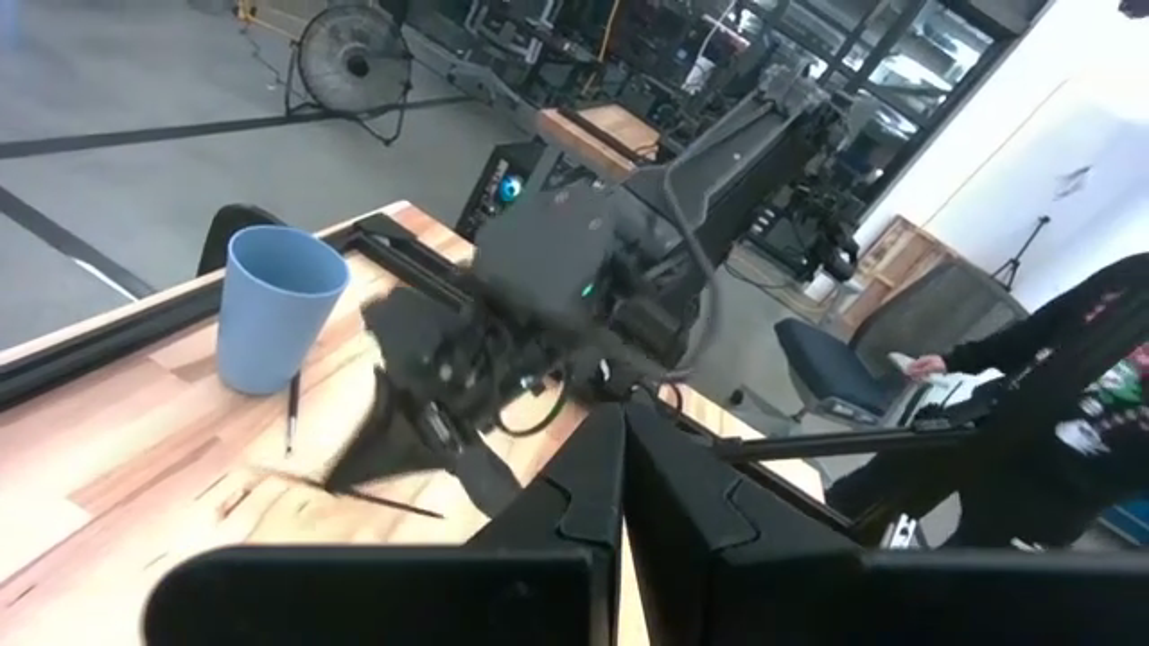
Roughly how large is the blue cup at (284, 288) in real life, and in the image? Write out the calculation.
True size ~ 13.6 cm
Edges: (271, 393), (293, 228)
Size in pixels = sqrt((293 - 271)**2 + (393 - 228)**2) = 166 px
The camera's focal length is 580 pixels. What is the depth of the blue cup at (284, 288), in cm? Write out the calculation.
Distance from the camera = focal length * true size / size in pixels = 580 * 13.6 / 166 = 47.5 cm
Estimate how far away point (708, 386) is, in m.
2.701
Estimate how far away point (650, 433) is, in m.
0.090
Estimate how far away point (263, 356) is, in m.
0.444
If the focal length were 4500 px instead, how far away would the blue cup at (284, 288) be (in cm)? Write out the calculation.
Distance from the camera = focal length * true size / size in pixels = 4500 * 13.6 / 166 = 368.7 cm
